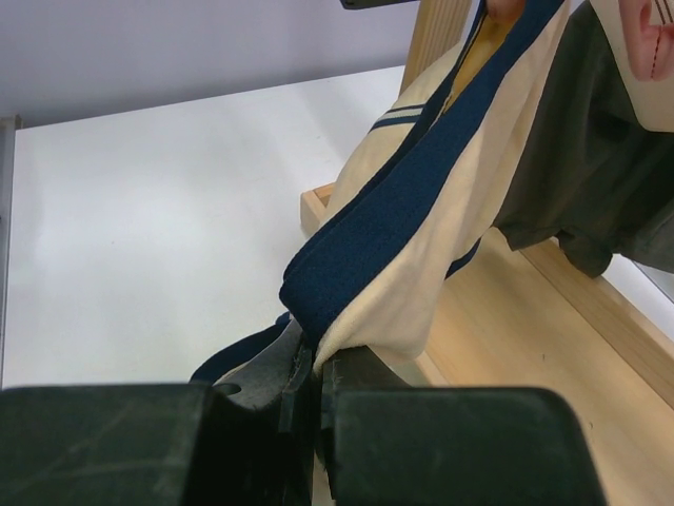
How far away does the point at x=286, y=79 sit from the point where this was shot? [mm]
About 719 mm
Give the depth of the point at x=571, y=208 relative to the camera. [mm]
About 368 mm
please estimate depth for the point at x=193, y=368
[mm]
About 397 mm
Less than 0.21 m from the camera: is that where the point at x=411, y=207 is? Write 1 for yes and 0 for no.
1
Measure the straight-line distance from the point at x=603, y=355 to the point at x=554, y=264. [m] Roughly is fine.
About 0.11 m
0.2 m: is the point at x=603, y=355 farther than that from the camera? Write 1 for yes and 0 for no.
1
